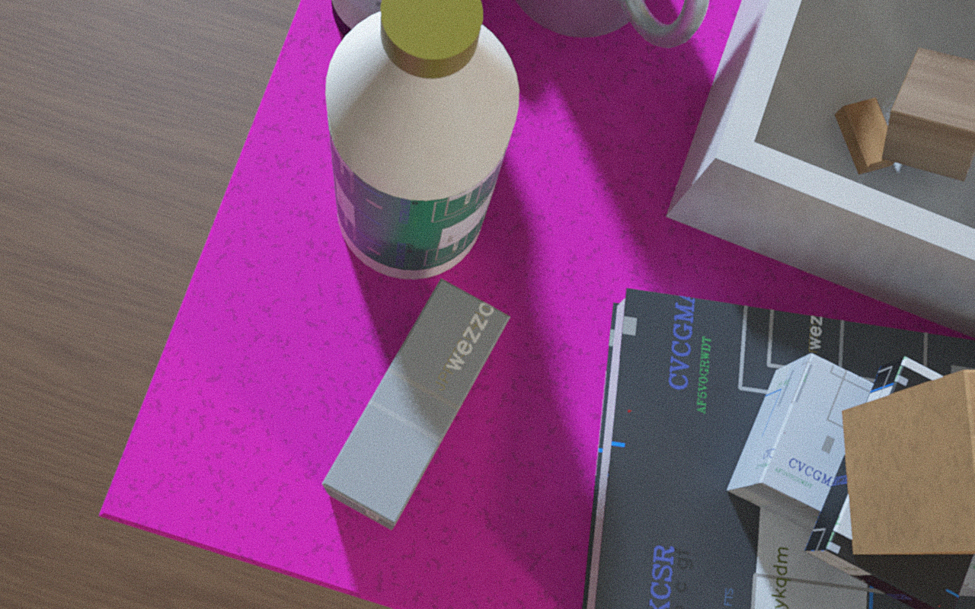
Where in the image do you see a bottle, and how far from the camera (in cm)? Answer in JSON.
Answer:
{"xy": [418, 132], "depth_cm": 34.9}

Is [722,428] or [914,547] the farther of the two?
[722,428]

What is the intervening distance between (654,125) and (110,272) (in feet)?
2.517

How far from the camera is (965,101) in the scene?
0.469m

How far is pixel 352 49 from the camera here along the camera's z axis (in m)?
0.358

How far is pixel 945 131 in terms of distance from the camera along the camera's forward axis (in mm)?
470

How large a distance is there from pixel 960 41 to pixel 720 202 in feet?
0.569

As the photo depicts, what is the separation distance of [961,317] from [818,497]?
0.135m

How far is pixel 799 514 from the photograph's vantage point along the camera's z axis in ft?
1.408

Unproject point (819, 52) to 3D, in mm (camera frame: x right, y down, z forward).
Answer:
(161, -122, 530)

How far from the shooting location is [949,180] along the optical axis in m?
0.522

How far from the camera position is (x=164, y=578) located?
3.475 ft

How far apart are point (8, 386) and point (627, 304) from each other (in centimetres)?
82.4

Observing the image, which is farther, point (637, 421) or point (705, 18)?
point (705, 18)

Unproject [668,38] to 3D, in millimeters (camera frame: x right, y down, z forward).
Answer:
(79, -116, 475)

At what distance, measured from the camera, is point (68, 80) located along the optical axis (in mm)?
1166

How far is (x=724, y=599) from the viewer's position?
440 mm

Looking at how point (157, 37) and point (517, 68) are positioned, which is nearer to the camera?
point (517, 68)
